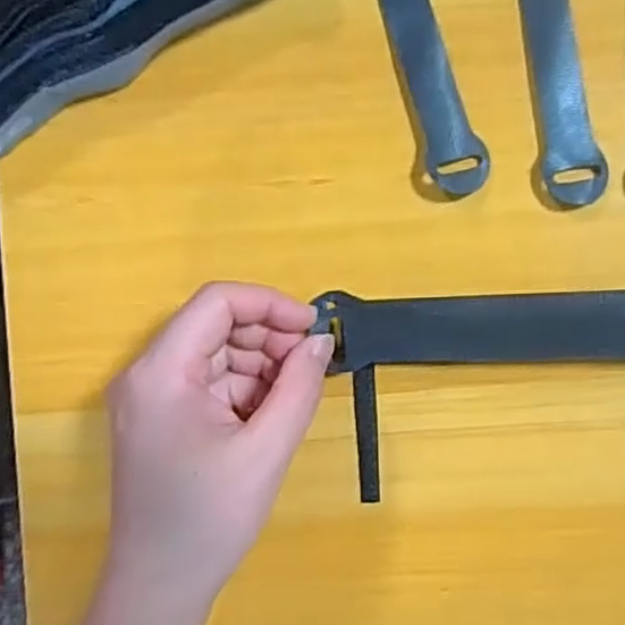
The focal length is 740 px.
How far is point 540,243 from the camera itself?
0.979ft

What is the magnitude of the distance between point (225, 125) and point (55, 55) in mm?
75

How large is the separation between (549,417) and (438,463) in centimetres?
5.1

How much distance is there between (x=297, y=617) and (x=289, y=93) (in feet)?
0.726

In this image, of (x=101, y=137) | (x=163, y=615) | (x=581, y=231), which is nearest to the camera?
(x=163, y=615)

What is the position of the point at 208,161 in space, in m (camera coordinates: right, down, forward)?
(-0.043, -0.066, 0.327)

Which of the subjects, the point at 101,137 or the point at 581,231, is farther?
the point at 101,137

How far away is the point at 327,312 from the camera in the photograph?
1.030 feet

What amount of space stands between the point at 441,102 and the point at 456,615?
21.7 centimetres

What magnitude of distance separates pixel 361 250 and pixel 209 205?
69 millimetres

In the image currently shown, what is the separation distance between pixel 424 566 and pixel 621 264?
0.152 metres

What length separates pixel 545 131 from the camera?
297 millimetres

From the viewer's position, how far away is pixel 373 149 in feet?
1.023

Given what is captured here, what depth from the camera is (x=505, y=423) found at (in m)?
0.306

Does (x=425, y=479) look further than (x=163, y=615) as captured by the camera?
Yes

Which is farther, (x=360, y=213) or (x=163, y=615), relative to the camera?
(x=360, y=213)

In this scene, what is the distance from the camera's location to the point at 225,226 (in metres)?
0.324

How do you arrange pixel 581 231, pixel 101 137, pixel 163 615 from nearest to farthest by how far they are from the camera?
pixel 163 615
pixel 581 231
pixel 101 137

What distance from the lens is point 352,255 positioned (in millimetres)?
313

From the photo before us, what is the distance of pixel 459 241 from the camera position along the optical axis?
304 millimetres

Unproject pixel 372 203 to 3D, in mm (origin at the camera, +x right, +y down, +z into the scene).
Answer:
(27, -46, 311)

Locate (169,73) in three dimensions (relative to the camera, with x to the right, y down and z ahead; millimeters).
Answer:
(-60, -105, 329)

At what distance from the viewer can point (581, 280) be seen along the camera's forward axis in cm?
29.6
